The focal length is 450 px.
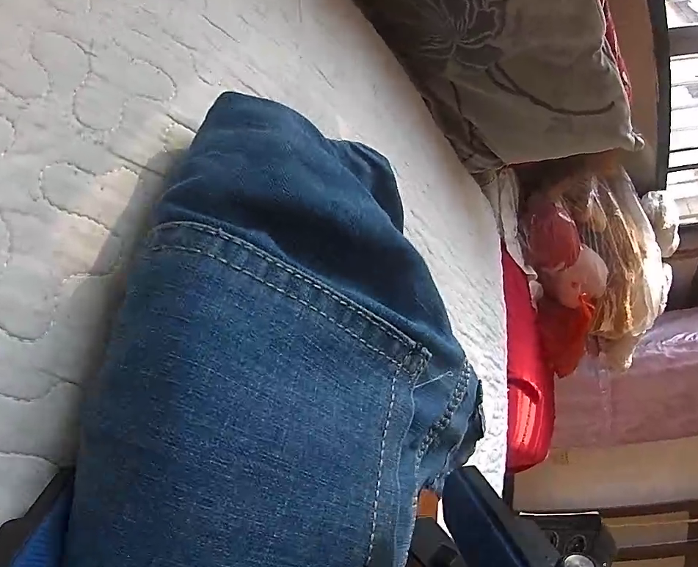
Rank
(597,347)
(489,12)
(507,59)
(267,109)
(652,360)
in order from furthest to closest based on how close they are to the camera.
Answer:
(652,360) > (597,347) > (507,59) > (489,12) > (267,109)

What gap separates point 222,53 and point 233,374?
14.8cm

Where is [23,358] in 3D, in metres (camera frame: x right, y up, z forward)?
(-0.077, -0.016, 0.086)

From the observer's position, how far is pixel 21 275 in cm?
8.9

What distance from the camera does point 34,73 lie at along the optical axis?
0.098 meters

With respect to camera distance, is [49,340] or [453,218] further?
[453,218]

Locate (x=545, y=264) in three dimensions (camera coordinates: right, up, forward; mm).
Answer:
(471, 56, 1009)

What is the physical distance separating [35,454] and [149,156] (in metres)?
0.096

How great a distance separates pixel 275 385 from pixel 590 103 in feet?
1.795

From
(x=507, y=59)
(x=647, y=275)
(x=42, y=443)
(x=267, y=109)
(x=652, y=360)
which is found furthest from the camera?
(x=652, y=360)

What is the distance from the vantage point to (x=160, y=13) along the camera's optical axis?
5.77 inches

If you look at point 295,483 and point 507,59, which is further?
point 507,59

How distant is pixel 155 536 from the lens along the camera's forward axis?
2.90 inches

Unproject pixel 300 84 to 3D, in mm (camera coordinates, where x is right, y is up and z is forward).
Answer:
(-22, 108, 227)

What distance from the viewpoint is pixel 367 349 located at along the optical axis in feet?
0.383

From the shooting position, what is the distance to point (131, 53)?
0.131m

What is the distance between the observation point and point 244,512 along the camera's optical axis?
8.4 centimetres

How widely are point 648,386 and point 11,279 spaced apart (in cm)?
213.3

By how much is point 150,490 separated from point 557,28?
1.693 feet

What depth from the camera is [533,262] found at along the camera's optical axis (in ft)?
3.308

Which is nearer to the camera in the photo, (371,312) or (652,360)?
(371,312)

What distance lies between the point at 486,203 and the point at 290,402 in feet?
2.189

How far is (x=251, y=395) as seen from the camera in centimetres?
9.2
